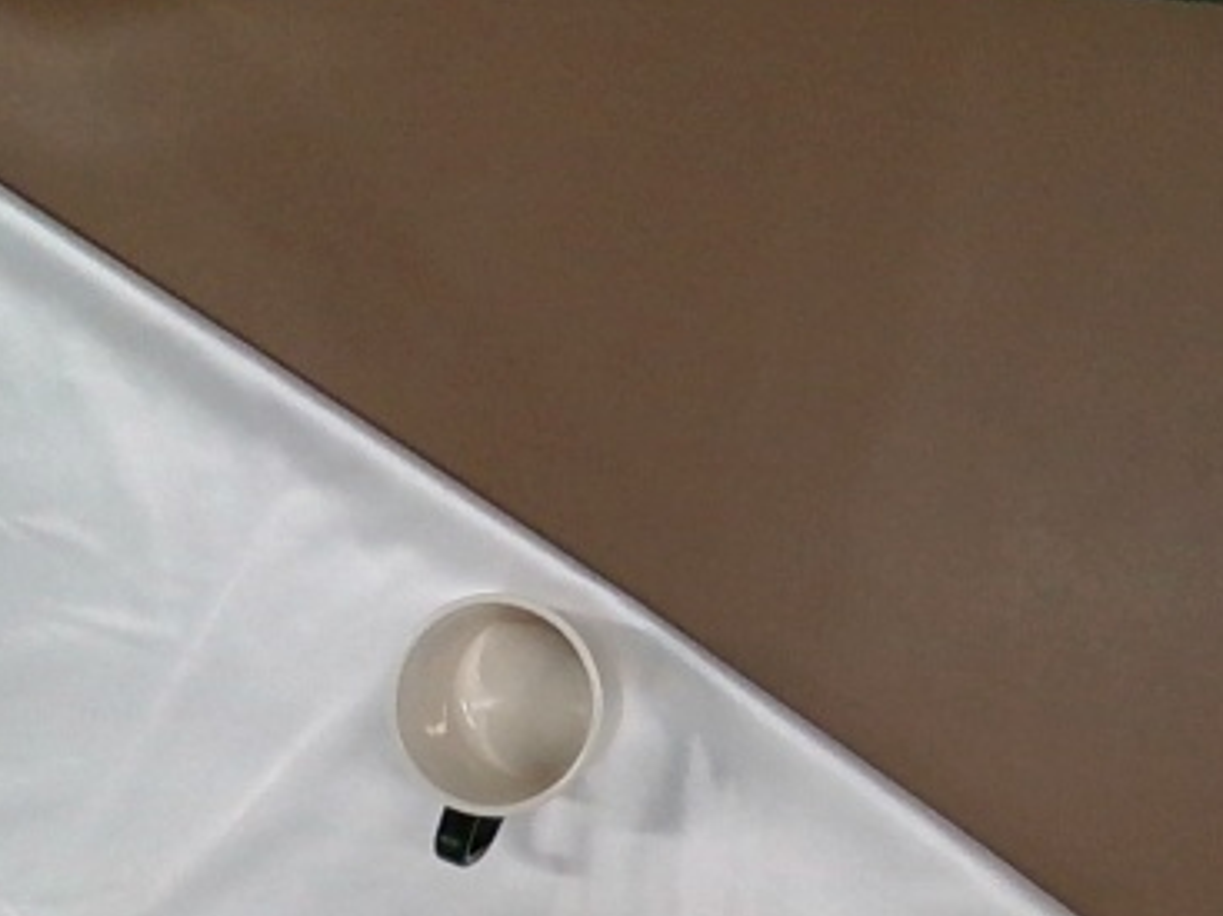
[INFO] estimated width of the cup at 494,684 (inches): 4
